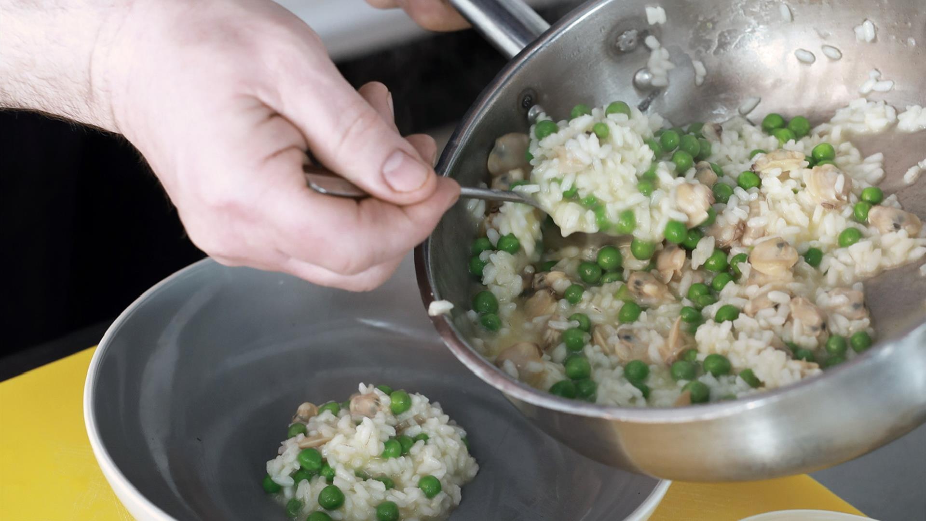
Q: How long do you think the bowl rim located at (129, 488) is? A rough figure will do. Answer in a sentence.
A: Judging from the image, the bowl rim located at (129, 488) is about 0.26 m long.
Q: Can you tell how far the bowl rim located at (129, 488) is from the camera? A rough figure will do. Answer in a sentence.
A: The depth at the bowl rim located at (129, 488) is 0.56 m.
